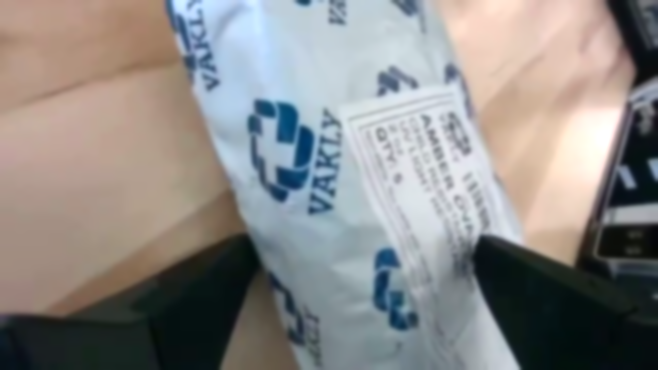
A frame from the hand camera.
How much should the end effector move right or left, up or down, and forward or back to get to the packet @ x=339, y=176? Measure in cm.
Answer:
Left 0.8 cm, then up 3.2 cm, then back 2.4 cm
